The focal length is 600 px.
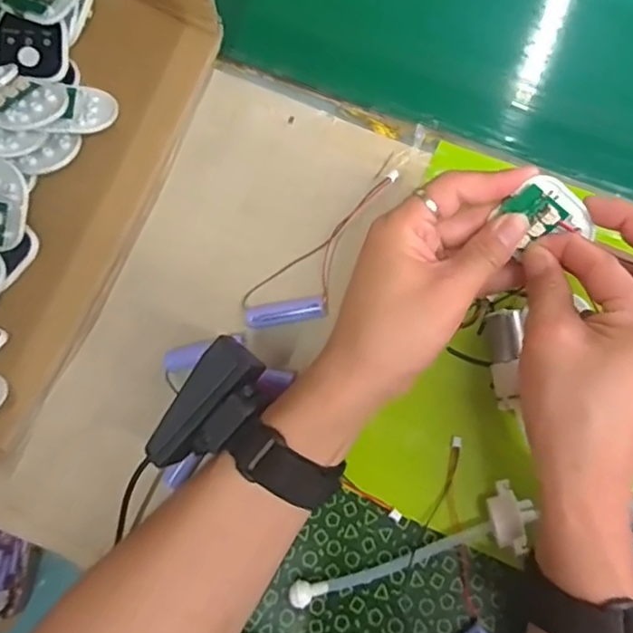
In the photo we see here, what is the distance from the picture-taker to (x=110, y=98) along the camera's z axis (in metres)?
0.447

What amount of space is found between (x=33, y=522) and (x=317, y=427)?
0.206 meters

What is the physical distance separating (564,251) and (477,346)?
99 millimetres

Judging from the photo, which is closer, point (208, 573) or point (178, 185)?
point (208, 573)

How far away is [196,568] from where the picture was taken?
32.3 cm

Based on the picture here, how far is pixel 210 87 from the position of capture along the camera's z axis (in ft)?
1.439

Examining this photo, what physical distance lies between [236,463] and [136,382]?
0.431 feet

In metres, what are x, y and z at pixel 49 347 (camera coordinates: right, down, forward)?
(-0.172, 0.017, 0.430)

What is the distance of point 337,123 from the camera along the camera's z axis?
0.421 meters

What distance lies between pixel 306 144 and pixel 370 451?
8.35 inches

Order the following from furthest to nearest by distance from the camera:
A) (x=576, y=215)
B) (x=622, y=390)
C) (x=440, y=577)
(x=440, y=577), (x=576, y=215), (x=622, y=390)

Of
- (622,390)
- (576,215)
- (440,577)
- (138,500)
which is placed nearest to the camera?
(622,390)

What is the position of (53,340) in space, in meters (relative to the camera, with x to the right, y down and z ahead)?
(-0.170, 0.013, 0.430)

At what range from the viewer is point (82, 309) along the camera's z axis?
43.1cm

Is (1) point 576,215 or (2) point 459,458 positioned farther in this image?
(2) point 459,458

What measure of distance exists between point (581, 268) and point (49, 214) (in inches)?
13.94

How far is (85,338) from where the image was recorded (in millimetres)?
430

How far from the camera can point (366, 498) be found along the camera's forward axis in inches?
14.89

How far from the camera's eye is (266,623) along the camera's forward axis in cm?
37.8

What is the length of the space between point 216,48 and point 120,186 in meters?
0.120

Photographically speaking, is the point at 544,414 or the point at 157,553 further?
the point at 157,553

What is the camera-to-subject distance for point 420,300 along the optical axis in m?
0.295

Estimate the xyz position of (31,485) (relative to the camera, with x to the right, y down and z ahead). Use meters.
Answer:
(-0.173, 0.102, 0.417)
